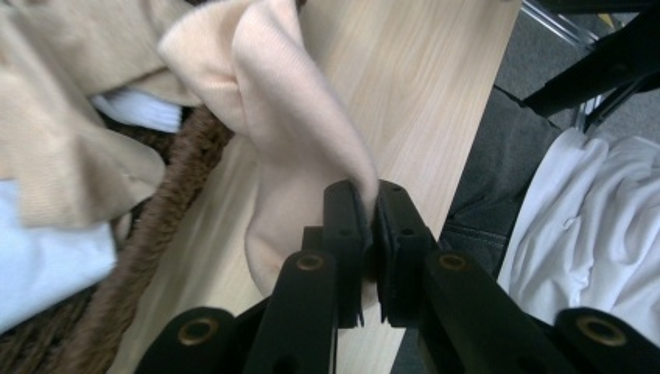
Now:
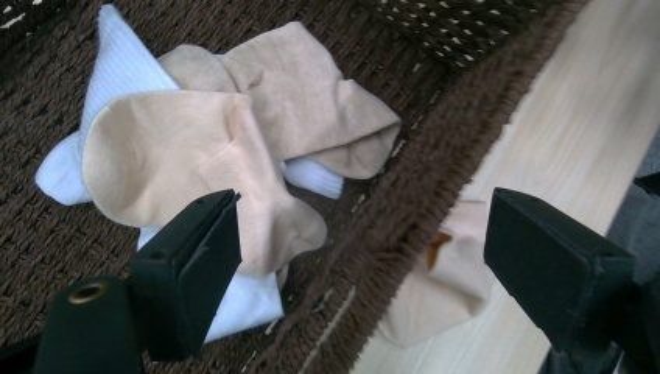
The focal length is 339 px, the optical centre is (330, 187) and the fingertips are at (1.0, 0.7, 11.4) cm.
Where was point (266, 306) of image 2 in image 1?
[97, 259]
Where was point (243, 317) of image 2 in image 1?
[69, 277]
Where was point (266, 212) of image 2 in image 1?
[69, 149]
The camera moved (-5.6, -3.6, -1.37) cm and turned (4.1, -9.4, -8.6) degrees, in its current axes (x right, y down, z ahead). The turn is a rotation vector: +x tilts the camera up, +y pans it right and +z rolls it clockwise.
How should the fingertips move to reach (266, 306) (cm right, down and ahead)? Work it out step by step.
Match in image 1: (97, 259)
Lens distortion: small
With the camera's turn undone = (97, 259) rotated by (-4.1, 9.4, 8.6) degrees = (160, 248)
Shift in x = 160 - 266 = -106 px
Pixels from centre = 160 - 330 = -170 px
Depth = (focal length * move right - pixels from centre * move ahead) / shift = (339 * (-5.6) - (-170) * (-1.37)) / (-106) = (-1898.4 - 232.9) / (-106) = -2131.3 / (-106) = 20.1 cm
Right of the camera = (x - centre x) * depth / focal length = (266 - 330) * 20.1 / 339 = -3.8 cm
Down from the camera = (y - centre y) * depth / focal length = (306 - 187) * 20.1 / 339 = 7.1 cm
Offset = (right, down, depth) - fingertips = (-3.8, 7.1, 20.1) - (1.0, 0.7, 11.4) = (-4.8, 6.4, 8.7) cm
Is that point where the fingertips would close? no
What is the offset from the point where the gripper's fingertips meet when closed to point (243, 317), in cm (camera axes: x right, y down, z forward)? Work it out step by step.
Match in image 1: (69, 277)
Lens distortion: small
With the camera's turn undone = (69, 277) rotated by (-4.1, 9.4, 8.6) degrees = (134, 260)
Shift in x = 134 - 243 = -109 px
Pixels from centre = 134 - 330 = -196 px
Depth = (focal length * move right - pixels from centre * move ahead) / shift = (339 * (-5.6) - (-196) * (-1.37)) / (-109) = (-1898.4 - 268.52) / (-109) = -2166.92 / (-109) = 19.9 cm
Right of the camera = (x - centre x) * depth / focal length = (243 - 330) * 19.9 / 339 = -5.1 cm
Down from the camera = (y - centre y) * depth / focal length = (317 - 187) * 19.9 / 339 = 7.6 cm
Offset = (right, down, depth) - fingertips = (-5.1, 7.6, 19.9) - (1.0, 0.7, 11.4) = (-6.1, 6.9, 8.5) cm
Is that point where the fingertips would close? no
